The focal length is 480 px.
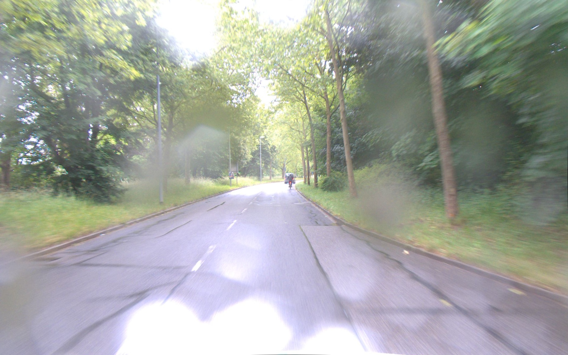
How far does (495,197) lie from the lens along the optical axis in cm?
1328

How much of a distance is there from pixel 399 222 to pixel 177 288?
7.20 metres

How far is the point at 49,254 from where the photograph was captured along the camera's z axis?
10020mm

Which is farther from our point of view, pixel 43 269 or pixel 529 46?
pixel 43 269

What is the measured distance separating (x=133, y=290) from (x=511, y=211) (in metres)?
8.69

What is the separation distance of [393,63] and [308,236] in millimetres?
7951

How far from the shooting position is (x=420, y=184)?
19532 mm

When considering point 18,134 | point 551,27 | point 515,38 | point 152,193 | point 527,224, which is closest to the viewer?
point 551,27

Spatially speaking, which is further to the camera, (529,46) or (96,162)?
(96,162)

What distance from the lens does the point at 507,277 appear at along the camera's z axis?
22.7ft

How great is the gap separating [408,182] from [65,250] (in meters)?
14.0

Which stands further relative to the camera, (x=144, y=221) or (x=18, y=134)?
(x=18, y=134)

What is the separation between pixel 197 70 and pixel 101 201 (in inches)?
350

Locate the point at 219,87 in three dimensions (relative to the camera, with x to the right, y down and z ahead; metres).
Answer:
(-4.66, -5.58, 32.19)

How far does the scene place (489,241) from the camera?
894cm

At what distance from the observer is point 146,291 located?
659 cm

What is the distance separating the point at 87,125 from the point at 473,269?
57.9ft

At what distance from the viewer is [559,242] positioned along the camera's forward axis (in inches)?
319

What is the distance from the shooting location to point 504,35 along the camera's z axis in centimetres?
599

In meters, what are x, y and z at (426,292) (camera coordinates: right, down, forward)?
(1.90, 1.54, 6.57)

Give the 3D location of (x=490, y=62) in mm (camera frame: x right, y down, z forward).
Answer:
(2585, -1368, 6113)

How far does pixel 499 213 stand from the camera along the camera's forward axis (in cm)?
1069

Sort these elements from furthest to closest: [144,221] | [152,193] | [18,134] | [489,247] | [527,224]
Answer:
1. [152,193]
2. [18,134]
3. [144,221]
4. [527,224]
5. [489,247]
